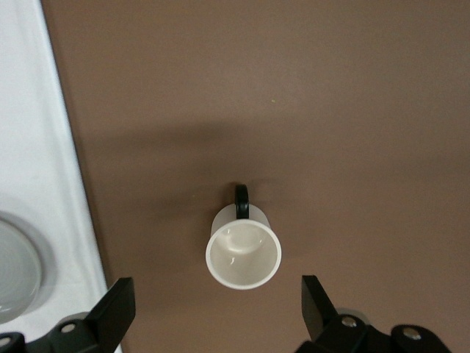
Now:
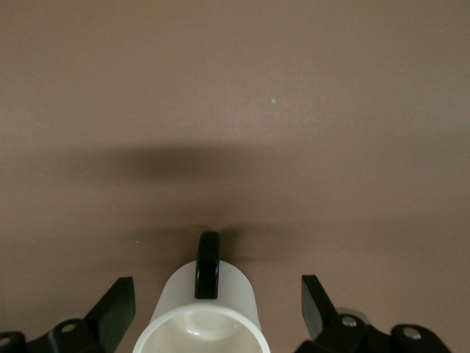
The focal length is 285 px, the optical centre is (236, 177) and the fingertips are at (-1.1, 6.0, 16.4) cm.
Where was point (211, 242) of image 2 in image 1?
[243, 189]
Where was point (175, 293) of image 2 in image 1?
[221, 220]
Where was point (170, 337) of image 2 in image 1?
[219, 251]
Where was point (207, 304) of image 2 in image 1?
[244, 221]
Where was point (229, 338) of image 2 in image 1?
[255, 251]
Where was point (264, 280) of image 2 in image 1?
[278, 216]
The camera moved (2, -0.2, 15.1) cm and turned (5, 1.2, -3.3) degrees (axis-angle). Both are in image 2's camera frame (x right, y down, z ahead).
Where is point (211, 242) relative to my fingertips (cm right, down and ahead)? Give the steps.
Match in image 1: (243, 189)
Lens distortion: small
Without the rotation = (243, 189) rotated by (-5, -1.2, 3.3) degrees = (236, 214)
Disparity in y = 214 − 242 = -28 px
Pixels from centre = 214 − 177 = 37 px
Depth = (focal length × move down − pixels from centre × move ahead) / disparity = (285 × (-0.2) − 37 × 15.1) / (-28) = (-57 − 558.7) / (-28) = -615.7 / (-28) = 22.0 cm
Right of the camera = (x − centre x) × depth / focal length = (211 − 236) × 22.0 / 285 = -1.9 cm
Down from the camera = (y − centre y) × depth / focal length = (242 − 177) × 22.0 / 285 = 5.0 cm
Offset = (right, down, depth) − fingertips = (-1.9, 5.0, 22.0) − (-1.1, 6.0, 16.4) = (-0.8, -1.0, 5.6) cm
Is that point where the fingertips would close? no
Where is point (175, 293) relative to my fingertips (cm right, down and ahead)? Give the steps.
Match in image 1: (221, 220)
Lens distortion: small
Without the rotation = (221, 220) rotated by (-5, -1.2, 3.3) degrees = (211, 245)
Disparity in y = 245 − 293 = -48 px
Pixels from centre = 245 − 177 = 68 px
Depth = (focal length × move down − pixels from centre × move ahead) / disparity = (285 × (-0.2) − 68 × 15.1) / (-48) = (-57 − 1026.8) / (-48) = -1083.8 / (-48) = 22.6 cm
Right of the camera = (x − centre x) × depth / focal length = (175 − 236) × 22.6 / 285 = -4.8 cm
Down from the camera = (y − centre y) × depth / focal length = (293 − 177) × 22.6 / 285 = 9.2 cm
Offset = (right, down, depth) − fingertips = (-4.8, 9.2, 22.6) − (-1.1, 6.0, 16.4) = (-3.7, 3.2, 6.2) cm
Is that point where the fingertips would close? no
